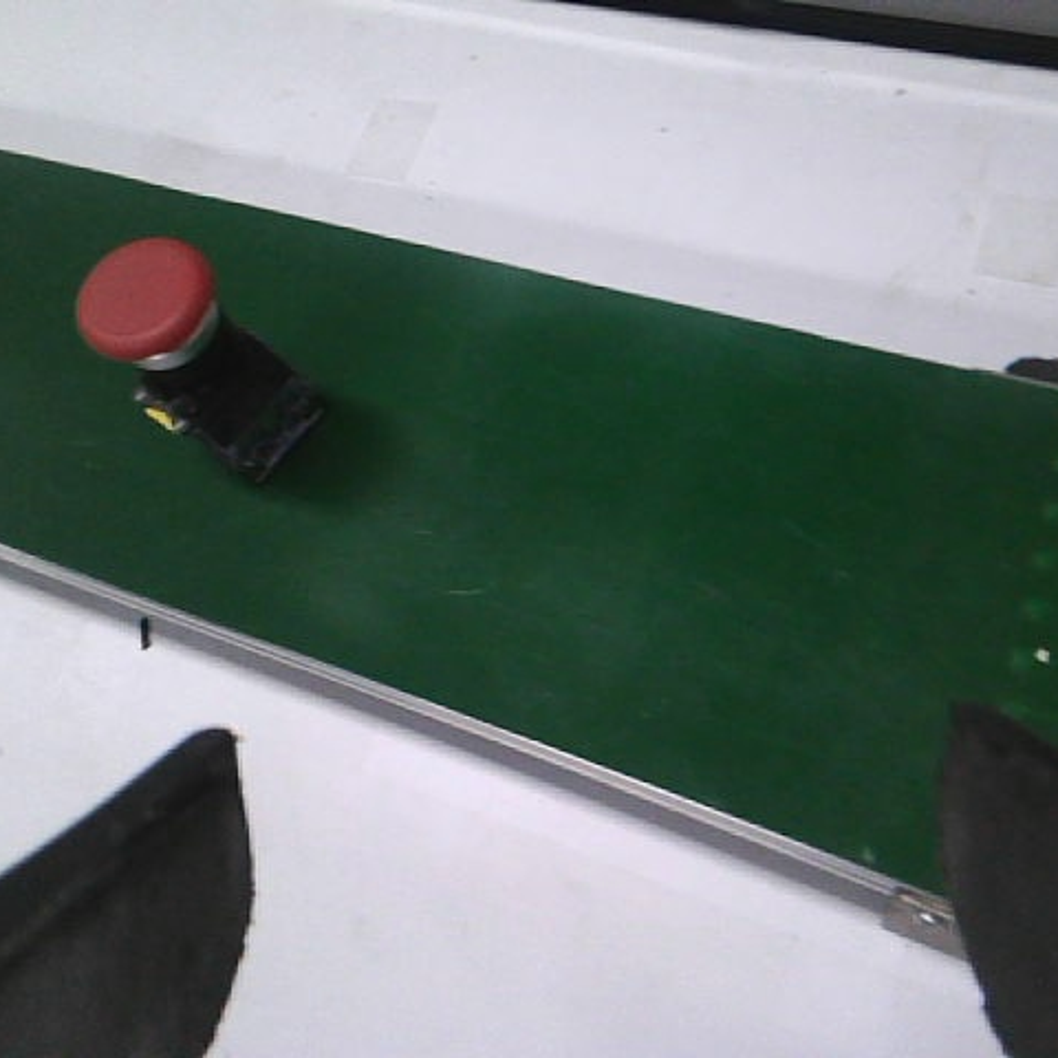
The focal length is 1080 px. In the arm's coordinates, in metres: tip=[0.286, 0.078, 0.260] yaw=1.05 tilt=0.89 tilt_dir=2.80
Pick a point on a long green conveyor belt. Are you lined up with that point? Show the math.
Long green conveyor belt: pixel (710, 552)
Where the gripper would land if lowered vertically: (782, 1000)
Gap right in the picture ≈ -0.002 m
Gap up in the picture ≈ 0.110 m
Picture right, in the arm's axes = (cos(yaw), sin(yaw)) = (cos(1.05), sin(1.05)) = (0.498, 0.867)
Picture up, in the arm's axes = (-sin(yaw), cos(yaw)) = (-0.867, 0.498)
Move = gap right · picture right + gap up · picture up = -0.002 · (0.498, 0.867) + 0.110 · (-0.867, 0.498) = (-0.096, 0.053) m
New position = tip + move = (0.286, 0.078) + (-0.096, 0.053) = (0.190, 0.131) m
Length of the move = √((-0.096)² + 0.053²) = 0.110 m
Lined up (within 0.02 m)? 0.110 ≥ 0.02, so no
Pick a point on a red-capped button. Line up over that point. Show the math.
Red-capped button: pixel (146, 296)
Where the gripper would land if lowered vertically: (782, 1000)
Gap right in the picture ≈ -0.138 m
Gap up in the picture ≈ 0.164 m
Picture right, in the arm's axes = (cos(yaw), sin(yaw)) = (cos(1.05), sin(1.05)) = (0.498, 0.867)
Picture up, in the arm's axes = (-sin(yaw), cos(yaw)) = (-0.867, 0.498)
Move = gap right · picture right + gap up · picture up = -0.138 · (0.498, 0.867) + 0.164 · (-0.867, 0.498) = (-0.211, -0.038) m
New position = tip + move = (0.286, 0.078) + (-0.211, -0.038) = (0.075, 0.040) m
Length of the move = √((-0.211)² + (-0.038)²) = 0.214 m
Lined up already (within 0.02 m)? 0.214 ≥ 0.02, so no
